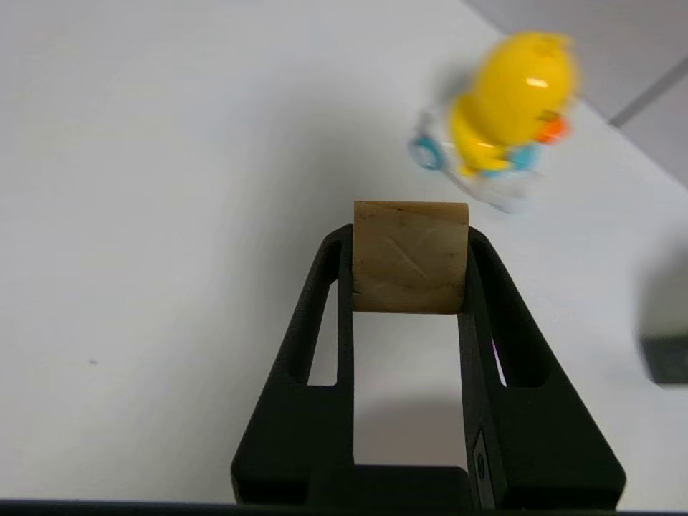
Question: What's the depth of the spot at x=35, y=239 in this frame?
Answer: Approx. 0.294 metres.

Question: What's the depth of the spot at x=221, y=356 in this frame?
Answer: Approx. 0.287 metres.

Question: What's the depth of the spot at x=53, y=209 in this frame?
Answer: Approx. 0.301 metres.

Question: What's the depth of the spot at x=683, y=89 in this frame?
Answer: Approx. 0.302 metres.

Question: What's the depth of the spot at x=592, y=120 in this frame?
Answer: Approx. 0.366 metres.

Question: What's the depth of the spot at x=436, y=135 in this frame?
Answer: Approx. 0.313 metres.

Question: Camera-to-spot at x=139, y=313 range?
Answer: Approx. 0.289 metres.

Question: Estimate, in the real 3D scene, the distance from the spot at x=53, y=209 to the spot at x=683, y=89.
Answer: Approx. 0.421 metres.

